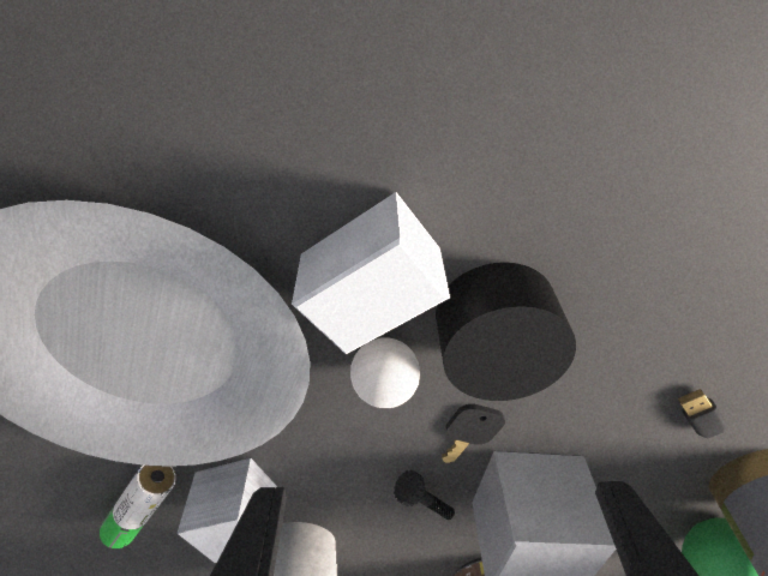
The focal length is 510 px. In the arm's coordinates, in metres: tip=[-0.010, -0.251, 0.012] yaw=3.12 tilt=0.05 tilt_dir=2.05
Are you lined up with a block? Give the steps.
Block: pixel (370, 275)
Where the gripper would land: (415, 282)
Gap right in the image ≈ -0.015 m
Gap up in the image ≈ 0.004 m
Image right, in the arm's axes = (cos(yaw), sin(yaw)) = (cos(3.12), sin(3.12)) = (-1.000, 0.022)
Image up, in the arm's axes = (-sin(yaw), cos(yaw)) = (-0.022, -1.000)
Move = gap right * image right + gap up * image up = -0.015 * (-1.000, 0.022) + 0.004 * (-0.022, -1.000) = (0.015, -0.004) m
New position = tip + move = (-0.010, -0.251) + (0.015, -0.004) = (0.005, -0.255) m
Length of the move = sqrt(0.015^2 + (-0.004)^2) = 0.016 m
Lined up (within 0.02 m)? 0.016 < 0.02, so yes
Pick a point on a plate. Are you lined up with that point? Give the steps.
Plate: pixel (141, 337)
Where the gripper would land: (415, 282)
Gap right in the image ≈ -0.119 m
Gap up in the image ≈ -0.049 m
Image right, in the arm's axes = (cos(yaw), sin(yaw)) = (cos(3.12), sin(3.12)) = (-1.000, 0.022)
Image up, in the arm's axes = (-sin(yaw), cos(yaw)) = (-0.022, -1.000)
Move = gap right * image right + gap up * image up = -0.119 * (-1.000, 0.022) + (-0.049) * (-0.022, -1.000) = (0.120, 0.046) m
New position = tip + move = (-0.010, -0.251) + (0.120, 0.046) = (0.110, -0.205) m
Length of the move = sqrt(0.120^2 + 0.046^2) = 0.129 m
Lined up (within 0.02 m)? 0.129 >= 0.02, so no
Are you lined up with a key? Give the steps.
Key: pixel (472, 429)
Where the gripper would land: (415, 282)
Gap right in the image ≈ 0.035 m
Gap up in the image ≈ -0.123 m
Image right, in the arm's axes = (cos(yaw), sin(yaw)) = (cos(3.12), sin(3.12)) = (-1.000, 0.022)
Image up, in the arm's axes = (-sin(yaw), cos(yaw)) = (-0.022, -1.000)
Move = gap right * image right + gap up * image up = 0.035 * (-1.000, 0.022) + (-0.123) * (-0.022, -1.000) = (-0.032, 0.124) m
New position = tip + move = (-0.010, -0.251) + (-0.032, 0.124) = (-0.042, -0.127) m
Length of the move = sqrt((-0.032)^2 + 0.124^2) = 0.128 m
Lined up (within 0.02 m)? 0.128 >= 0.02, so no
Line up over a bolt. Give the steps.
Bolt: pixel (415, 492)
Where the gripper would land: (415, 282)
Gap right in the image ≈ 0.004 m
Gap up in the image ≈ -0.162 m
Image right, in the arm's axes = (cos(yaw), sin(yaw)) = (cos(3.12), sin(3.12)) = (-1.000, 0.022)
Image up, in the arm's axes = (-sin(yaw), cos(yaw)) = (-0.022, -1.000)
Move = gap right * image right + gap up * image up = 0.004 * (-1.000, 0.022) + (-0.162) * (-0.022, -1.000) = (0.000, 0.162) m
New position = tip + move = (-0.010, -0.251) + (0.000, 0.162) = (-0.010, -0.089) m
Length of the move = sqrt(0.000^2 + 0.162^2) = 0.162 m
Already lined up (within 0.02 m)? 0.162 >= 0.02, so no
